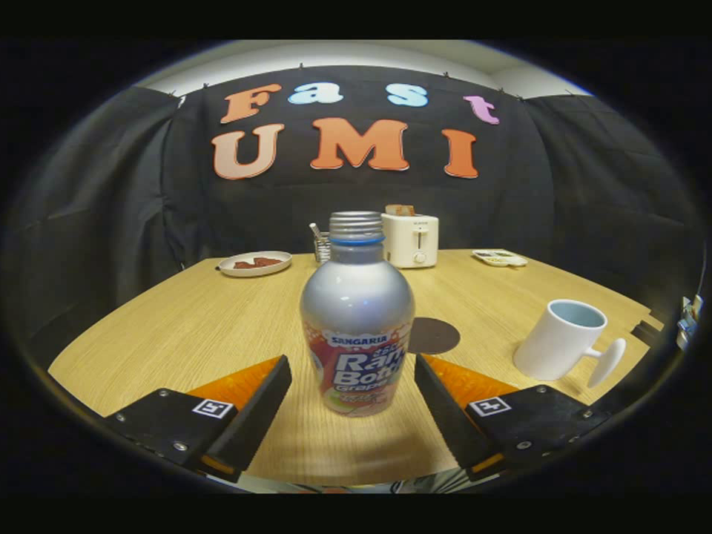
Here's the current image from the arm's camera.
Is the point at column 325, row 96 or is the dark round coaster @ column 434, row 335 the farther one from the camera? The point at column 325, row 96 is further away.
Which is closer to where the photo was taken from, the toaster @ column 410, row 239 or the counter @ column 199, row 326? Going with the counter.
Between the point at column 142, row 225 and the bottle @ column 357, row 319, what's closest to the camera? Should be the bottle @ column 357, row 319.
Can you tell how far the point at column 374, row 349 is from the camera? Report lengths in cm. 11.5 centimeters from the camera.
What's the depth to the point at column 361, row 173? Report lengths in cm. Its depth is about 72.1 centimeters.
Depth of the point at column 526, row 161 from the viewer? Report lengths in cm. Looks like 67.4 centimeters.
